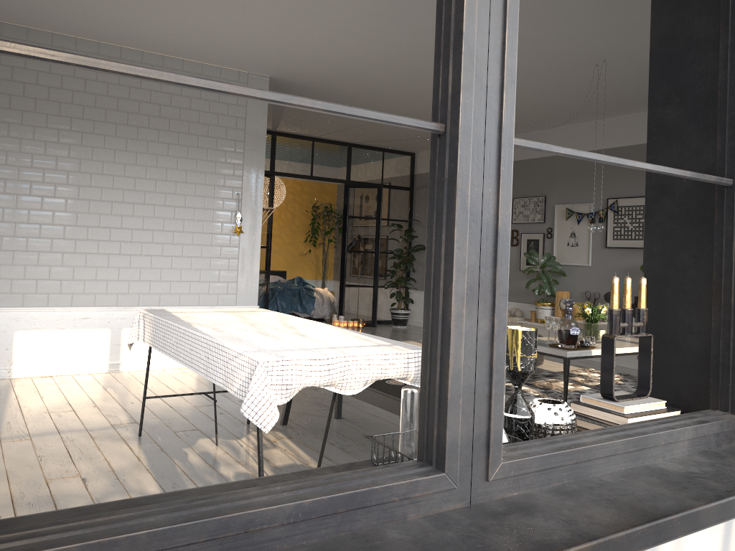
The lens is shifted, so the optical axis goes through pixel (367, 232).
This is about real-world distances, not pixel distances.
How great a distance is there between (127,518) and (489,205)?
683mm

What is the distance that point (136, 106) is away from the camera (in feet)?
19.4

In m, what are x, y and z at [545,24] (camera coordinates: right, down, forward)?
(1.36, -1.59, 4.85)

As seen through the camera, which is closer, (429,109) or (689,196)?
(689,196)

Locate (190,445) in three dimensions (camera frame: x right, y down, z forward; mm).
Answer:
(-1051, 1270, 3772)

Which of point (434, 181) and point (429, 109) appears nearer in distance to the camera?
point (434, 181)

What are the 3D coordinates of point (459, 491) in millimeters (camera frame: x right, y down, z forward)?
(146, 410, 1004)

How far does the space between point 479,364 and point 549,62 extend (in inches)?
207

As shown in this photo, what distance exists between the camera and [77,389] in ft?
16.6

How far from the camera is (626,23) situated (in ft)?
15.6

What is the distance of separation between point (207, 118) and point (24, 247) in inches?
80.0

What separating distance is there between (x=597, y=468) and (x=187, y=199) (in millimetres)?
5505

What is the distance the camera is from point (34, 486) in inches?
120

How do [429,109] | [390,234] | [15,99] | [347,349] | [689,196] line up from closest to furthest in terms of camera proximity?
[689,196] < [347,349] < [15,99] < [429,109] < [390,234]

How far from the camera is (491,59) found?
104cm

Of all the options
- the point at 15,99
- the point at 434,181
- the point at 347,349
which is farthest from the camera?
the point at 15,99

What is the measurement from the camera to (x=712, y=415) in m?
1.43

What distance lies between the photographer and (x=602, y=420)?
1.44m

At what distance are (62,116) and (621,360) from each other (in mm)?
6511

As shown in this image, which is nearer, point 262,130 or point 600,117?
point 262,130

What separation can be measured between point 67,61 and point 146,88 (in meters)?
5.66

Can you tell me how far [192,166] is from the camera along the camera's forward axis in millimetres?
6210

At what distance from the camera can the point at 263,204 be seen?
30.6 ft
